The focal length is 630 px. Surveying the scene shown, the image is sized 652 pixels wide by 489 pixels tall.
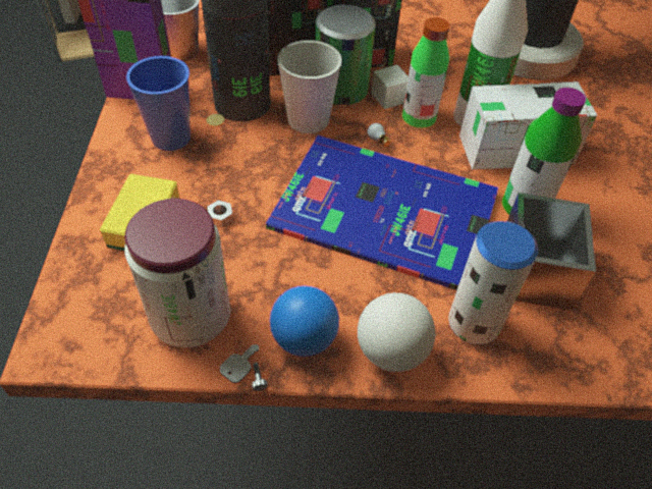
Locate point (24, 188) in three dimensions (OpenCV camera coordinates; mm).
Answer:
(-838, -155, 1757)

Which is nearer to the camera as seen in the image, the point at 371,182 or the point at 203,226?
the point at 203,226

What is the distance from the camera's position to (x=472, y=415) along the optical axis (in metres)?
1.39

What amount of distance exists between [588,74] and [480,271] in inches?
20.52

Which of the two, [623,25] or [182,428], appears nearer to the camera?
[623,25]

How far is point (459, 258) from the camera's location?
2.253ft

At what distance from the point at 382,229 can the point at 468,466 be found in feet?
2.65

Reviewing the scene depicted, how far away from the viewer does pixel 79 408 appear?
4.478ft

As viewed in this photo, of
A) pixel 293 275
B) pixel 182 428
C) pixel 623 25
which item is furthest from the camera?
pixel 182 428

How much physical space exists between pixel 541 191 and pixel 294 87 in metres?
0.31

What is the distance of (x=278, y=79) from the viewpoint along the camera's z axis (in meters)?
0.89

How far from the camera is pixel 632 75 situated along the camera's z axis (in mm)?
922

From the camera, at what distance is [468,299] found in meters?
0.58

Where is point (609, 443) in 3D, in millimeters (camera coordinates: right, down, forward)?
(610, 428, 1358)

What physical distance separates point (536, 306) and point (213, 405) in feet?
2.96

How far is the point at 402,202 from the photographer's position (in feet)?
2.41

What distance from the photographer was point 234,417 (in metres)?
1.36
